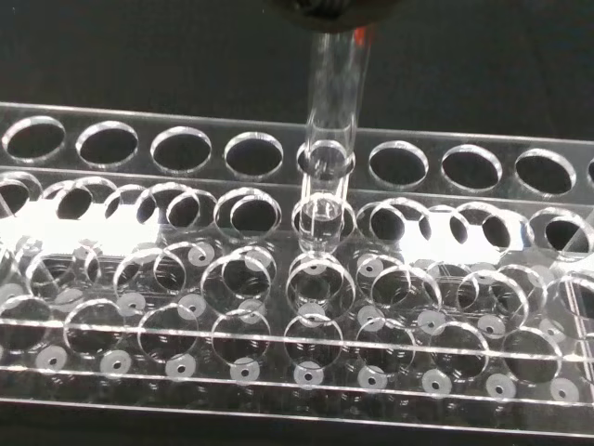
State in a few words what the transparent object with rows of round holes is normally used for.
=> Holding test tubes upright
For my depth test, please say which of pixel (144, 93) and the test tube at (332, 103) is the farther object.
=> Pixel (144, 93) is further away.
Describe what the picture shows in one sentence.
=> A clear glass tube is in one of the holes of a see-through plastic rack on a dark surface, with part of a dark object visible at the top edge.
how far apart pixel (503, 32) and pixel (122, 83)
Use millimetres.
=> 218 millimeters or so.
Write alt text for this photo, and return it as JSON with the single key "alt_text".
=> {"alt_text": "A clear test tube standing upright in a transparent rack with rows of round holes, against a dark background."}
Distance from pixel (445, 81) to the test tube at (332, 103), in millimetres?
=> My estimate is 165 millimeters.
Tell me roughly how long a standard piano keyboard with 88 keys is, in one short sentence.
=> A standard 88-key piano keyboard is about 1.2 metres long.
